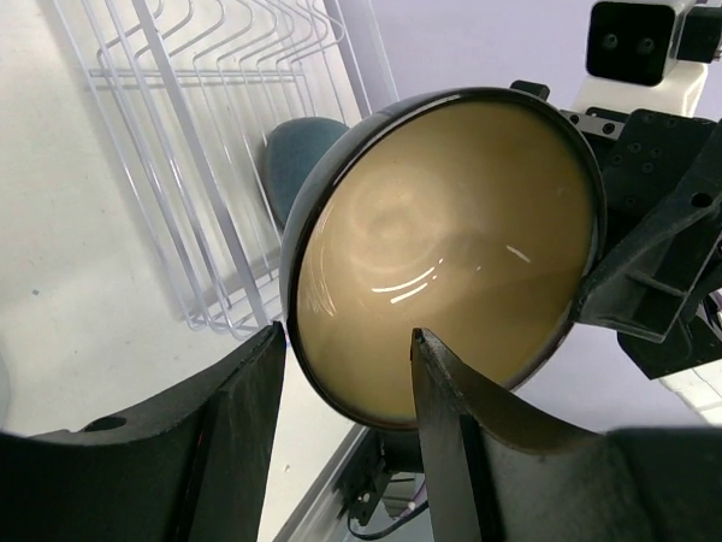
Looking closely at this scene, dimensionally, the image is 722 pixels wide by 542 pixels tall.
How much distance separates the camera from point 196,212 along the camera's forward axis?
40.5cm

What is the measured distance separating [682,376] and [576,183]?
0.255 meters

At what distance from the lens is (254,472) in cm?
11.1

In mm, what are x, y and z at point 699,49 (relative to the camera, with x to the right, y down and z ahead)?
(165, -107, 227)

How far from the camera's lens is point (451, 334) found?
0.185 metres

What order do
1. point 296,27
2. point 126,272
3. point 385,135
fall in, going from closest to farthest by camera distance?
point 385,135 → point 126,272 → point 296,27

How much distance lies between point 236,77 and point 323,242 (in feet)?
1.287

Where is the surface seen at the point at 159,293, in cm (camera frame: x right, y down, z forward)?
(-15.5, 1.7, 36.3)

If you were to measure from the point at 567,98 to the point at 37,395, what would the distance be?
0.638m

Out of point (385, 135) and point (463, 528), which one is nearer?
point (463, 528)

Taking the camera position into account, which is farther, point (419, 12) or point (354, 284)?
point (419, 12)

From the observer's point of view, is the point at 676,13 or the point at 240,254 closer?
the point at 676,13

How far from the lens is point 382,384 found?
0.171 metres

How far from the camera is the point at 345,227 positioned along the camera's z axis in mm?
152

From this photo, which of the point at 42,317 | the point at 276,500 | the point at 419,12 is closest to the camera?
the point at 42,317

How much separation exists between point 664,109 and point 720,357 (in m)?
0.181

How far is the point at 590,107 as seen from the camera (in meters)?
0.260

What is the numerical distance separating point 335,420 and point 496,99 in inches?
17.79

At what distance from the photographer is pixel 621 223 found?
0.776 ft

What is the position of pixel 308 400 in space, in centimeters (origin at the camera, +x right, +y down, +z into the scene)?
(-5.5, 13.6, 49.3)

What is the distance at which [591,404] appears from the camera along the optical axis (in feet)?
2.515

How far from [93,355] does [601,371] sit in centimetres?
70.9

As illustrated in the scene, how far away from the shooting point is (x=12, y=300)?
0.915 ft
